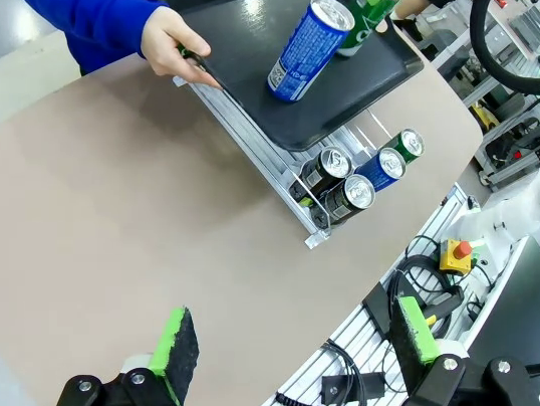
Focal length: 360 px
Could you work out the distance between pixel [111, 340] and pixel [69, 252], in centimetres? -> Looks like 13.4 cm.
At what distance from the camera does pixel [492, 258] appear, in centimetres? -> Pixel [492, 258] sits about 84.7 cm away.
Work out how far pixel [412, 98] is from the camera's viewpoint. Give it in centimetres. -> 83.7 cm, roughly.
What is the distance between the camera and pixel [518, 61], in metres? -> I'd say 1.573 m.
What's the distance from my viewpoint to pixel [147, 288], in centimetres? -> 47.6 cm.
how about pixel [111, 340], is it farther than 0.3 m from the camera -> Yes
